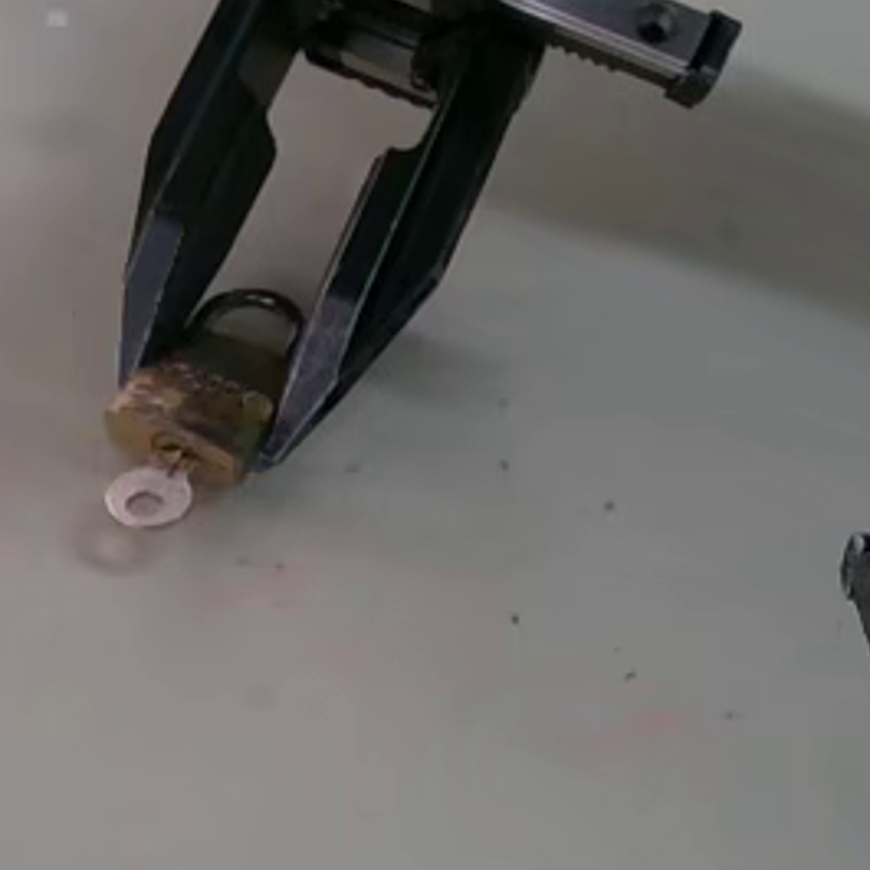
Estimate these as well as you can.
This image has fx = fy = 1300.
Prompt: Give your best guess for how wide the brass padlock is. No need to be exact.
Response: The brass padlock measures 20 mm across.

